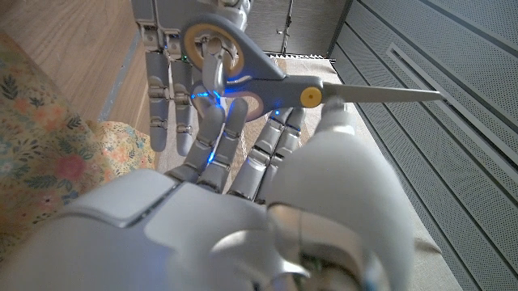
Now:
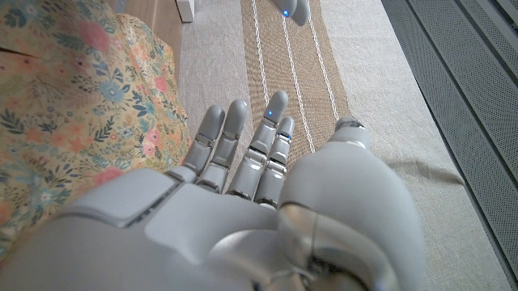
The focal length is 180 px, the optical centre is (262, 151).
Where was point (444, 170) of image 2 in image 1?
[420, 239]
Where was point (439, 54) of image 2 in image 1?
[397, 121]
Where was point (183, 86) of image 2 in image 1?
[164, 158]
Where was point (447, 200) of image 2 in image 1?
[430, 271]
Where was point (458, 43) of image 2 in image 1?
[409, 113]
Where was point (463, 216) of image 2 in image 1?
[448, 290]
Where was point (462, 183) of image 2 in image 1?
[439, 252]
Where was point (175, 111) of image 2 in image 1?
hidden
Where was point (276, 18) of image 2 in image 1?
hidden
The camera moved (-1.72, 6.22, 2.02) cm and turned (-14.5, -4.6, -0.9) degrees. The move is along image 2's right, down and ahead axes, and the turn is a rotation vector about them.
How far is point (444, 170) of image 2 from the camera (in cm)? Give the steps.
Match in image 1: (420, 239)
Lens distortion: small, but non-square pixels can throw off triangulation
Estimated depth ~ 53.2 cm
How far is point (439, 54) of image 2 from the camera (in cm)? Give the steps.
Match in image 1: (397, 121)
Lens distortion: small, but non-square pixels can throw off triangulation
Estimated depth ~ 118.3 cm
